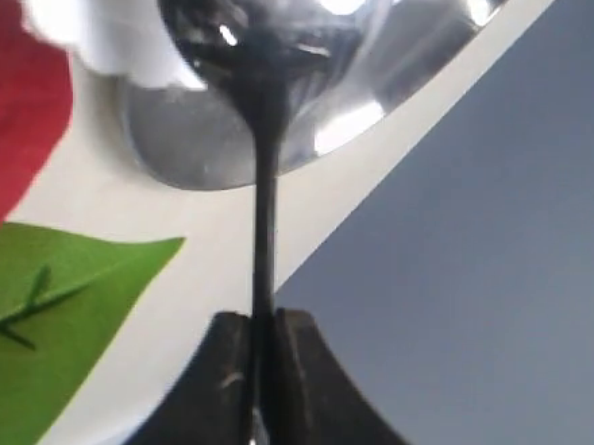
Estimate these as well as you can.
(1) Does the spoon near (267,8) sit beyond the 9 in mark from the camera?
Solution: No.
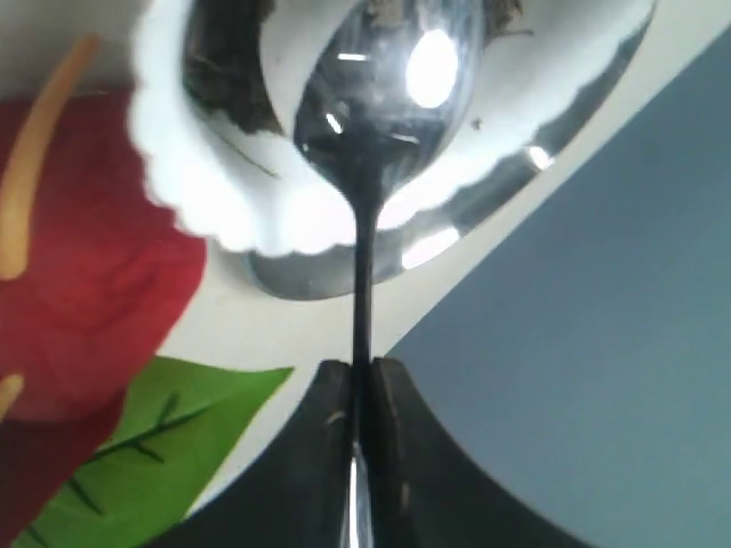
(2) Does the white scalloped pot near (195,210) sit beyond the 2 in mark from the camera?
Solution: Yes.
